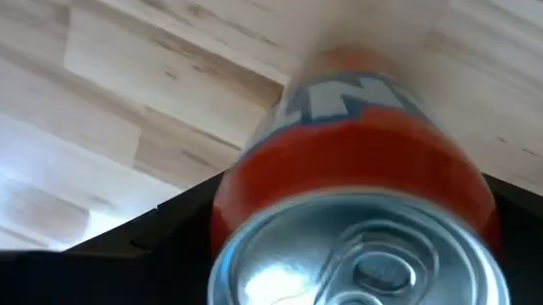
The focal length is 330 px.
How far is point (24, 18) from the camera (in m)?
0.17
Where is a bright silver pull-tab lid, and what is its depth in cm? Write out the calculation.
Location: (354, 248)
Edge pixels: (225, 249), (485, 249)
Size in the image = 485 − 225 = 260 px
Actual size ≈ 5.3 cm
Distance from the camera = focal length × actual size ÷ size in the image = 330 × 5.3 ÷ 260 = 6.7 cm
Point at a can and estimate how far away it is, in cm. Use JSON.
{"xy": [354, 219], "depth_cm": 6.5}
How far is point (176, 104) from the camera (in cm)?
18.0
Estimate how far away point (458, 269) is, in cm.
7.0
